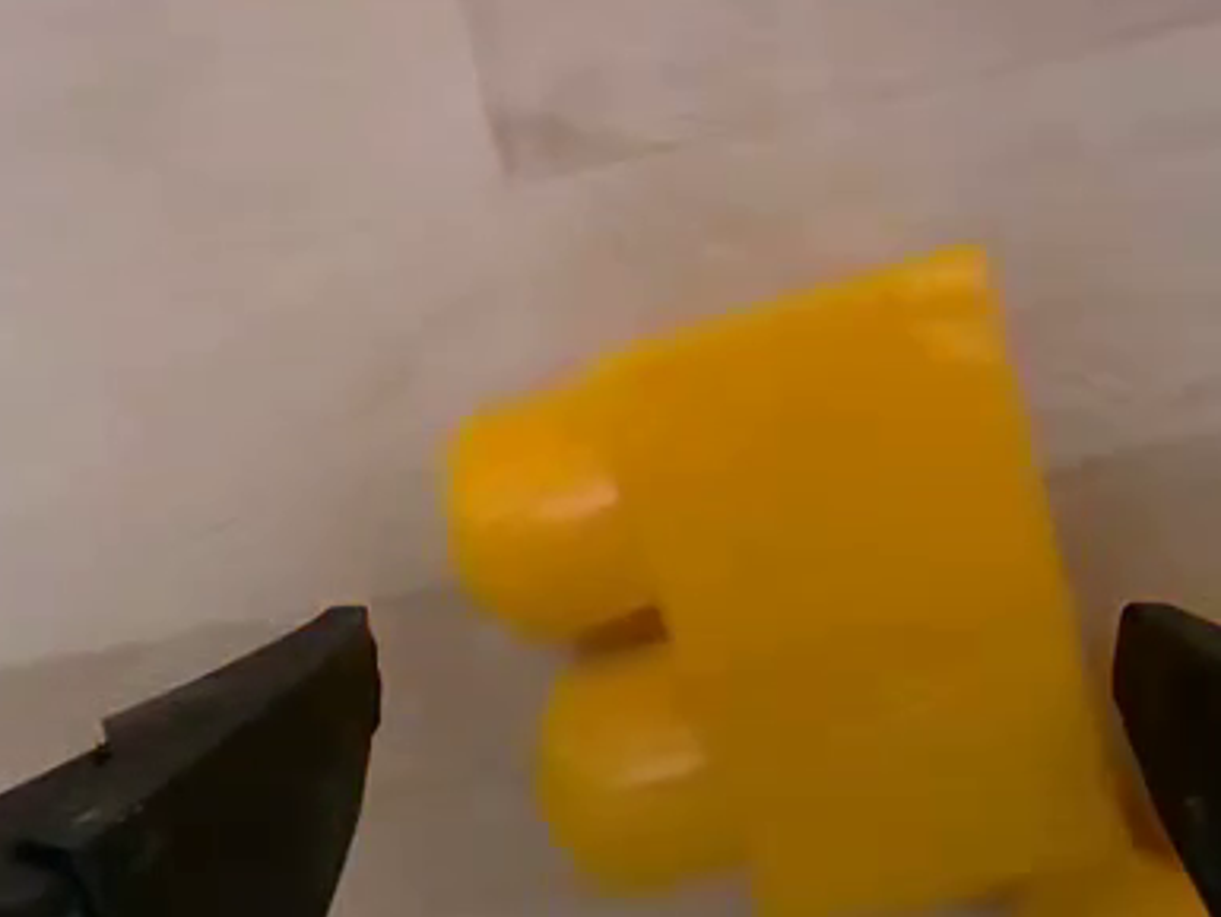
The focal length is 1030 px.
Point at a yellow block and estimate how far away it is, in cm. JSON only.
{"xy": [832, 594], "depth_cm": 9.8}
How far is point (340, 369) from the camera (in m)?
0.128
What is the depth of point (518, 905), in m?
0.143
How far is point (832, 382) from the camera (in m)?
0.094
